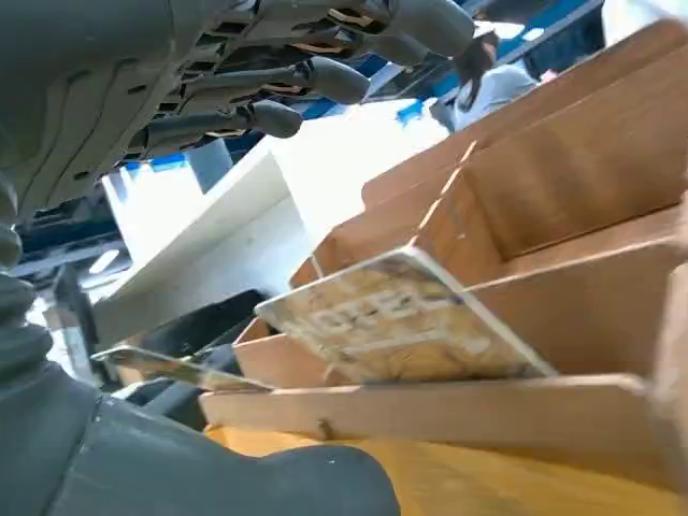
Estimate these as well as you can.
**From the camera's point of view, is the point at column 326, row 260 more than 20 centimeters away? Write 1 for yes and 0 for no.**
1

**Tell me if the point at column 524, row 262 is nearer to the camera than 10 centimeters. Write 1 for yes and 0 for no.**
0

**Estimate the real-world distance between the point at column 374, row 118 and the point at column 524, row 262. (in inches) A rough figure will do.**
16 inches

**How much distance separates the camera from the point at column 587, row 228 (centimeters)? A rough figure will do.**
18 centimeters

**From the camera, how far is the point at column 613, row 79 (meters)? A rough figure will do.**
0.18 meters

